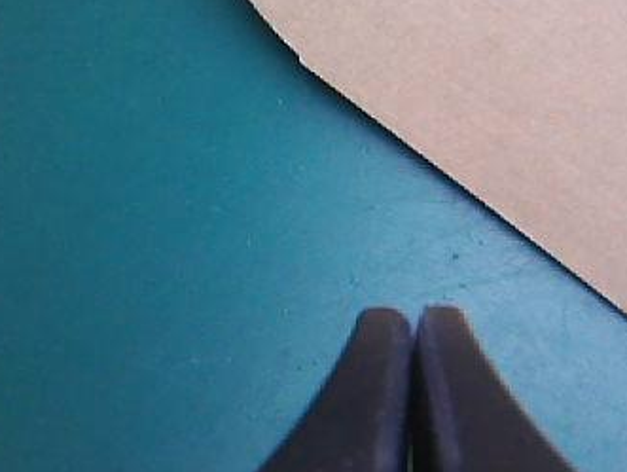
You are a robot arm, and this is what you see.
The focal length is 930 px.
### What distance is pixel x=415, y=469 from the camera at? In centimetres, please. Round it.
11 centimetres

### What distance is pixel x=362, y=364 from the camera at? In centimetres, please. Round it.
10 centimetres

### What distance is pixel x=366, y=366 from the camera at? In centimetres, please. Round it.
10 centimetres

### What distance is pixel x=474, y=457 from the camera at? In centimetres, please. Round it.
9 centimetres

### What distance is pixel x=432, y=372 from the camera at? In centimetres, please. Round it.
10 centimetres

